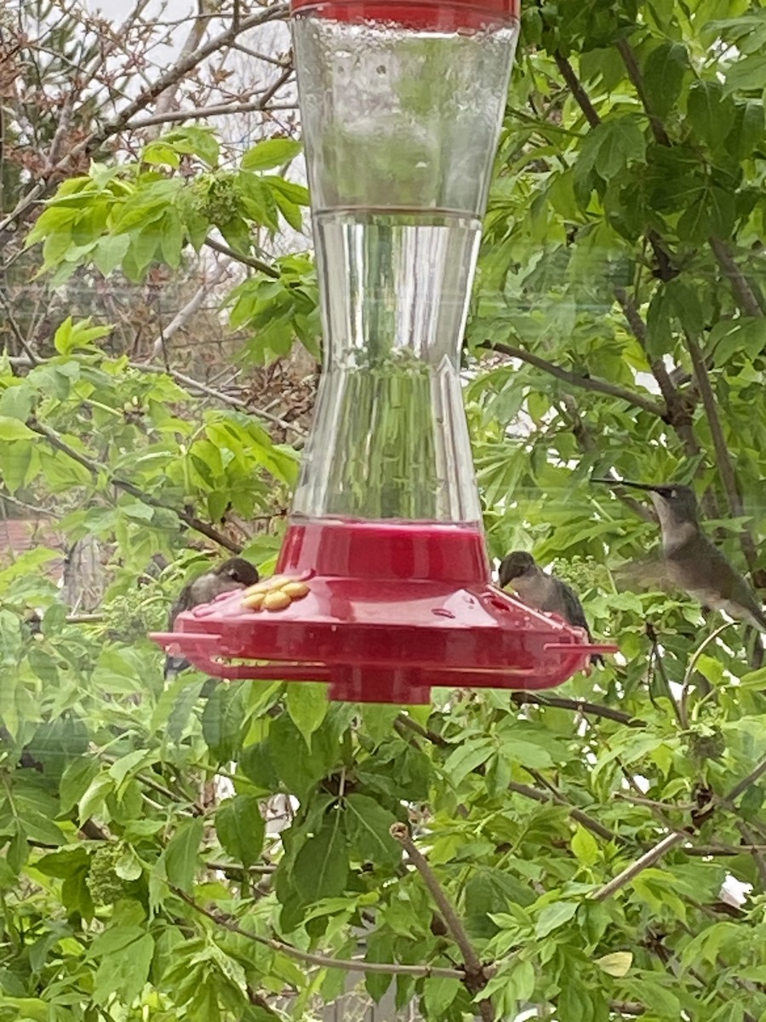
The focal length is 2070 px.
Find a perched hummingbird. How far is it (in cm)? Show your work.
Position in the image: (205, 594)
Opposite edges: (164, 675), (240, 557)
Size in pixels = √((240 - 164)² + (675 - 557)²) = 140 px
Actual size ≈ 6.3 cm
Distance = focal length · actual size / size in pixels = 2070 · 6.3 / 140 = 93.2 cm
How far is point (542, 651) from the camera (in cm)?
66.8
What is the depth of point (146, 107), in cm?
122.2
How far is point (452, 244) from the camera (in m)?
0.896
